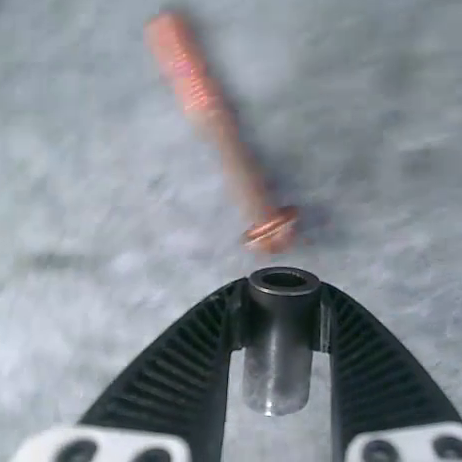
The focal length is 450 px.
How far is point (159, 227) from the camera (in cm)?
15.5
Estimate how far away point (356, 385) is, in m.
0.090
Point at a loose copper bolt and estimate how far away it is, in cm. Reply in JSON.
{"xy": [218, 121], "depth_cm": 13.4}
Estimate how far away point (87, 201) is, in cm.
15.4
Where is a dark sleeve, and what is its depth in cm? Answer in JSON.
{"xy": [278, 367], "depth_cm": 11.3}
